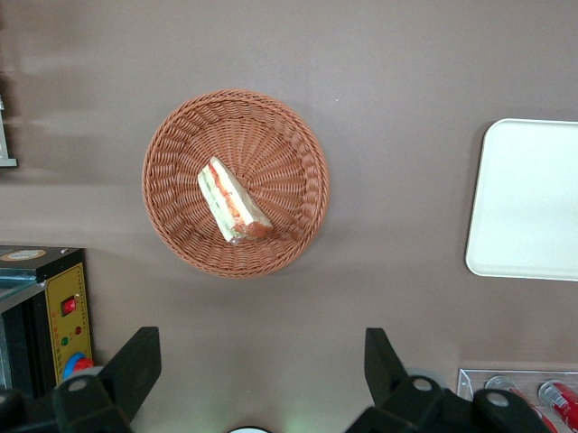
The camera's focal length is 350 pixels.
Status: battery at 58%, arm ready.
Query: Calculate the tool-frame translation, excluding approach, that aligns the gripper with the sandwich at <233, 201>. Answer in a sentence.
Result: To face the sandwich at <233, 201> head-on, the hand should translate 6.9 centimetres to the left and 2.3 centimetres up.
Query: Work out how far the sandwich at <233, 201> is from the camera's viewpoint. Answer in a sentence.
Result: The sandwich at <233, 201> has a depth from the camera of 50.4 centimetres.
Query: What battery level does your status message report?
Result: 58%
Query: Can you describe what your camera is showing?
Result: A grey surface seen from above holds a round woven basket with a wrapped sandwich in it, a white tray on the right, a black and yellow machine on the left, and red cans in a clear container at the lower right.
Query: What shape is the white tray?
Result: Rectangular with rounded corners
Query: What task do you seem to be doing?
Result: I seem to be moving a sandwich into or out of a basket.
